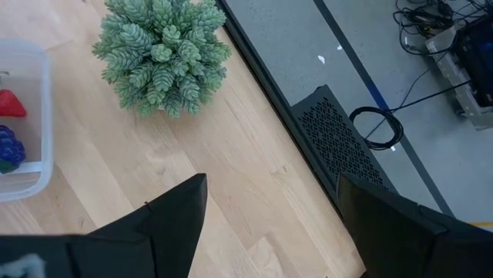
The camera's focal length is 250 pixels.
- In the tool frame, what's the up-or-down component of the offset to the pale-green spiky ball at pixel column 161, row 53 from the tool axis?
- up 5.0 cm
- From the jaws, how far left or right is the pale-green spiky ball at pixel column 161, row 53?
- left 9.4 cm
- How far ahead, along the approach direction, is the pale-green spiky ball at pixel column 161, row 53 from the gripper fingers?
- 15.6 cm
